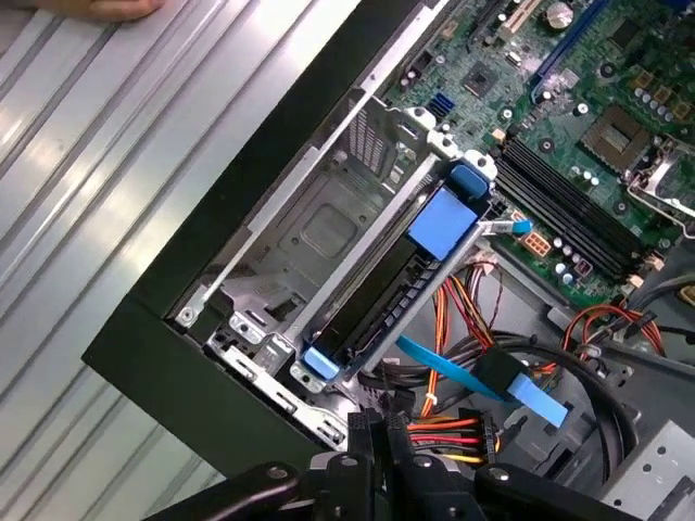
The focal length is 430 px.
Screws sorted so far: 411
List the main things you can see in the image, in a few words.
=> Open computer case, circuit board, wires, drive bay, black gripper
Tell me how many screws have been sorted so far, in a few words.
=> 411 screws
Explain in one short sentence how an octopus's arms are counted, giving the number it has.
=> An octopus has eight arms.
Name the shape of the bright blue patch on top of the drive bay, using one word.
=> Rectangle
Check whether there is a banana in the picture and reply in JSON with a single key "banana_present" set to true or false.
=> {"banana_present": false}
Now determine: the point seen at x=444, y=223 or the point seen at x=376, y=421, which is farther from the camera?
=> point seen at x=444, y=223
